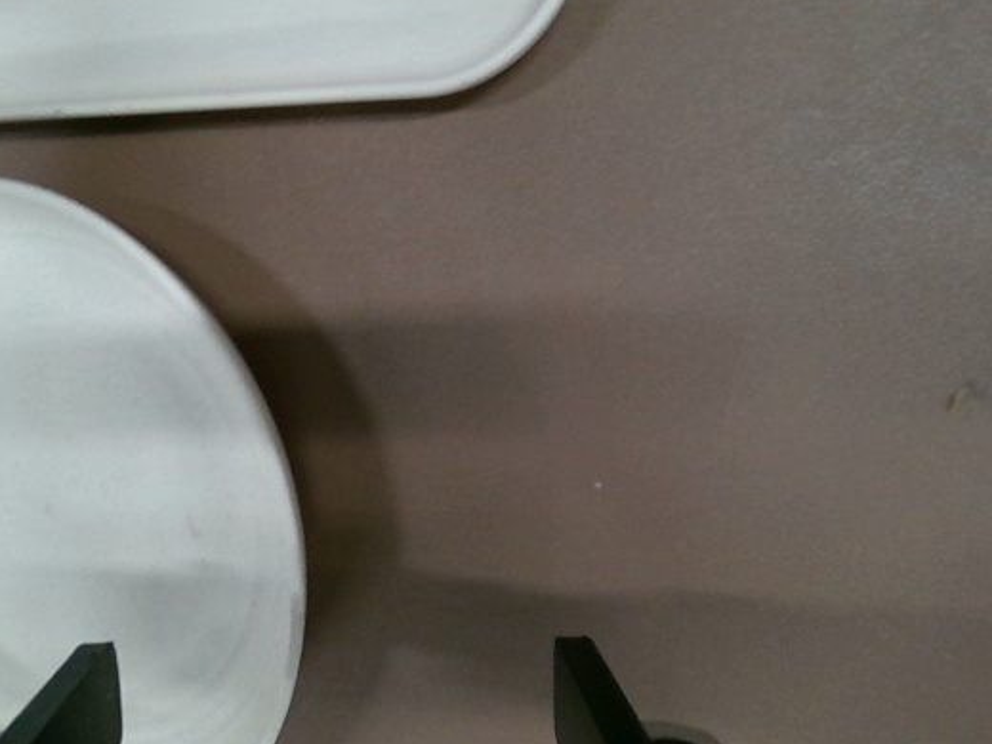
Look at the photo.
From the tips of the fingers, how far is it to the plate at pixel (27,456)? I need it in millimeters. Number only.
115
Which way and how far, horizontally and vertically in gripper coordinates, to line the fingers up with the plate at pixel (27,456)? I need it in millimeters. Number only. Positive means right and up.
(-95, 32)
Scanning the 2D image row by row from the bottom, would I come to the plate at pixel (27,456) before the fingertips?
no
